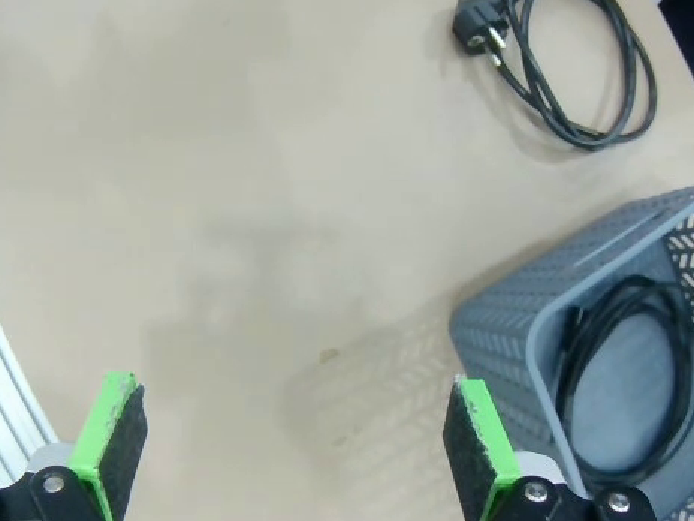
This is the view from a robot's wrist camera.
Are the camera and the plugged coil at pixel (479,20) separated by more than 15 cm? yes
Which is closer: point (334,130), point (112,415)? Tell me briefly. Looks like point (112,415).
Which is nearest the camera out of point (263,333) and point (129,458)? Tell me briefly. The nearer one is point (129,458).
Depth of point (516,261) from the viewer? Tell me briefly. About 37.5 cm from the camera.
